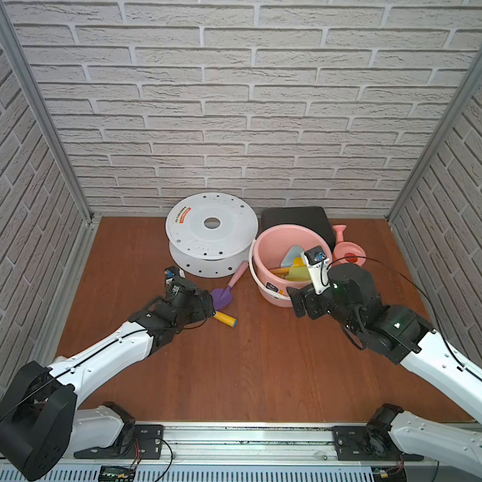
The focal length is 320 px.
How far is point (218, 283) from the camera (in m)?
1.043
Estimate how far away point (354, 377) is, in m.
0.857
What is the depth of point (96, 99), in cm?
91.9
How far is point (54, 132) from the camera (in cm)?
98.3
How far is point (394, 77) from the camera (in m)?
0.870
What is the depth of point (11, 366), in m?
0.841
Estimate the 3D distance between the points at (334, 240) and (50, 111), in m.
0.964
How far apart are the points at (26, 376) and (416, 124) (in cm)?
115.2
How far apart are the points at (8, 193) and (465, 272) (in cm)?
123.9
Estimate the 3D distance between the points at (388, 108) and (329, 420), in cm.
87.9
